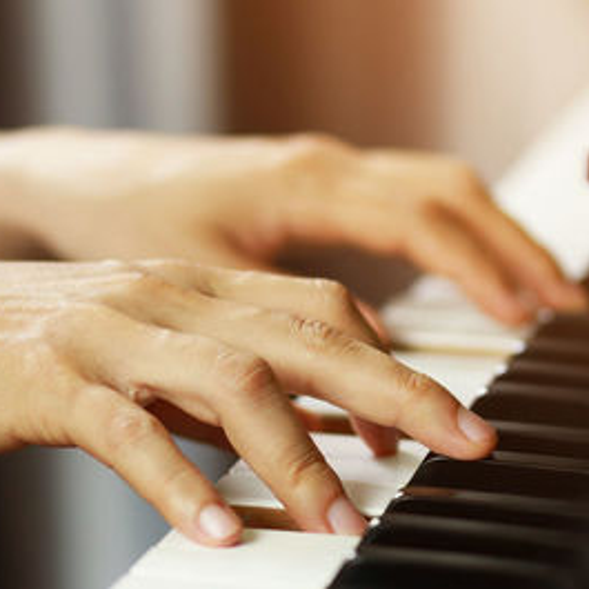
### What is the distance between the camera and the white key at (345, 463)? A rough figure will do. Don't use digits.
eighty-eight centimetres

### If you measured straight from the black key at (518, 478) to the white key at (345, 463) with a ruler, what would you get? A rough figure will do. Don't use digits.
nine centimetres

